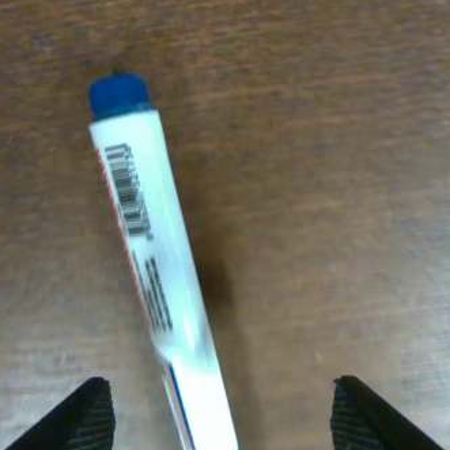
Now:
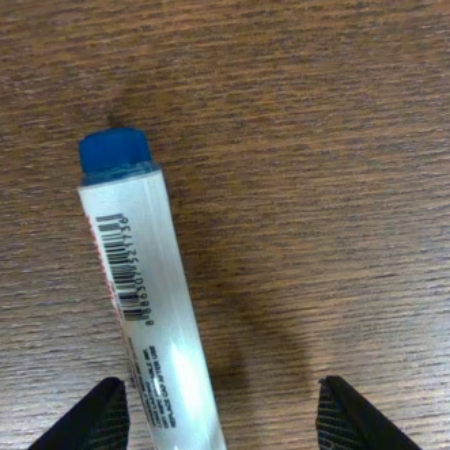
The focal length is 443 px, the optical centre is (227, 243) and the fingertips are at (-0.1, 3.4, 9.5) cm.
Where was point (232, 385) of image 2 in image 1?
[221, 304]
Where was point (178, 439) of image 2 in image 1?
[175, 339]
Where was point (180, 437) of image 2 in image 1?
[176, 337]
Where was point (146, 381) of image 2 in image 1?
[147, 289]
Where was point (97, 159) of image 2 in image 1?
[105, 100]
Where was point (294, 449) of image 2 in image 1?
[277, 363]
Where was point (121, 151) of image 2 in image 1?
[125, 93]
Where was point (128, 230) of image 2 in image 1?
[131, 158]
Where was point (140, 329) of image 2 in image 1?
[142, 244]
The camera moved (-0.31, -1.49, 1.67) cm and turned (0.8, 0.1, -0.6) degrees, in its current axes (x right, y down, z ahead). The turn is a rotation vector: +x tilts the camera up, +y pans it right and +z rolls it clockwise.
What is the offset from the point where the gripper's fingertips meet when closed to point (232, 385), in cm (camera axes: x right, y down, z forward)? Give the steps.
Match in image 1: (221, 304)
Lens distortion: small
Corrected for the turn = (221, 304) rotated by (-0.8, -0.1, 0.6) degrees = (220, 310)
Shift in y = 310 - 385 = -75 px
Pixels from centre = 310 - 243 = 67 px
Depth = (focal length · move down - pixels from centre · move ahead) / shift = (443 · (-1.49) - 67 · 1.67) / (-75) = (-660.07 - 111.89) / (-75) = -771.96 / (-75) = 10.3 cm
Right of the camera = (x - centre x) · depth / focal length = (232 - 227) · 10.3 / 443 = 0.1 cm
Down from the camera = (y - centre y) · depth / focal length = (385 - 243) · 10.3 / 443 = 3.3 cm
Offset = (right, down, depth) - fingertips = (0.1, 3.3, 10.3) - (-0.1, 3.4, 9.5) = (0.2, -0.1, 0.8) cm
Between the fingers? maybe
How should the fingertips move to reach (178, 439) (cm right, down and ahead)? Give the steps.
Match in image 1: (175, 339)
Lens distortion: small
Corrected for the turn = (175, 339) rotated by (-0.8, -0.1, 0.6) degrees = (173, 345)
Shift in y = 345 - 439 = -94 px
Pixels from centre = 345 - 243 = 102 px
Depth = (focal length · move down - pixels from centre · move ahead) / shift = (443 · (-1.49) - 102 · 1.67) / (-94) = (-660.07 - 170.34) / (-94) = -830.41 / (-94) = 8.8 cm
Right of the camera = (x - centre x) · depth / focal length = (178 - 227) · 8.8 / 443 = -1.0 cm
Down from the camera = (y - centre y) · depth / focal length = (439 - 243) · 8.8 / 443 = 3.9 cm
Offset = (right, down, depth) - fingertips = (-1.0, 3.9, 8.8) - (-0.1, 3.4, 9.5) = (-0.9, 0.5, -0.7) cm
Between the fingers? yes
